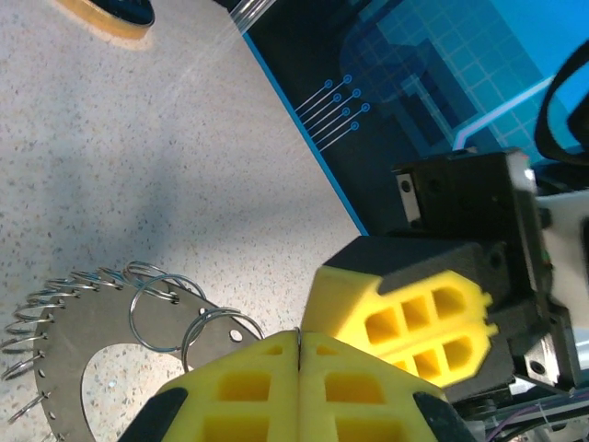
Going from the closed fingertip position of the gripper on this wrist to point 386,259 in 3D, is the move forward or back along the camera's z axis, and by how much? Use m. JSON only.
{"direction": "forward", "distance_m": 0.031}

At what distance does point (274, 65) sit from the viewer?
827 mm

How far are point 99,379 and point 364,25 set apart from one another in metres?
0.759

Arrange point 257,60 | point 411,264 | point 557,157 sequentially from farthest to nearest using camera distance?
point 257,60 > point 557,157 > point 411,264

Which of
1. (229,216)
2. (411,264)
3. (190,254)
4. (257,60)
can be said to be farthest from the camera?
(257,60)

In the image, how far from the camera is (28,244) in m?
0.227

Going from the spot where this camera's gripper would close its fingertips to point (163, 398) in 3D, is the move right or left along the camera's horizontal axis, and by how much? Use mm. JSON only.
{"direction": "left", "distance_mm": 24}

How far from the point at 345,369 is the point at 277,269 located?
361 millimetres

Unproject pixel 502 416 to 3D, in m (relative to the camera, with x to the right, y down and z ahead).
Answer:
(0.400, 0.378, 0.682)

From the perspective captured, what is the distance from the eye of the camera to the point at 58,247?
240 mm

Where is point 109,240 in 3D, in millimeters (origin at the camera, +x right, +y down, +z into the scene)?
(-142, 16, 273)

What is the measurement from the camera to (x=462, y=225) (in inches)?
5.56

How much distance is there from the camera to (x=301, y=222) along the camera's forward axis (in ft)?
1.775

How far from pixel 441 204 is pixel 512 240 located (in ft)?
0.106

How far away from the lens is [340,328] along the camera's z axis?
11.2 cm

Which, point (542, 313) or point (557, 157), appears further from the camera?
point (557, 157)

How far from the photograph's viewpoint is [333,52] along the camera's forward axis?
0.762 meters

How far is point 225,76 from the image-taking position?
1.954 feet

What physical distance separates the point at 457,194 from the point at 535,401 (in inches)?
28.38

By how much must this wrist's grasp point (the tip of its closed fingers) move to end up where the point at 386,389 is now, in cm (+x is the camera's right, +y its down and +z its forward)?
(1.5, -0.4, -2.9)

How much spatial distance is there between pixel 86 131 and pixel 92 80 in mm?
71

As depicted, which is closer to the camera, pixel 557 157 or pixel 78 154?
pixel 557 157

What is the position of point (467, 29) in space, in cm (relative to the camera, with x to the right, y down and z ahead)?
(31.6, -35.0, 64.9)

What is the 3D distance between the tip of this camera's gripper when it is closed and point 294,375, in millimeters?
25

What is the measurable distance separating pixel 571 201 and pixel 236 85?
573mm

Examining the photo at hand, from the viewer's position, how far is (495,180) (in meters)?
0.122

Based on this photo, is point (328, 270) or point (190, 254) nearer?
point (328, 270)
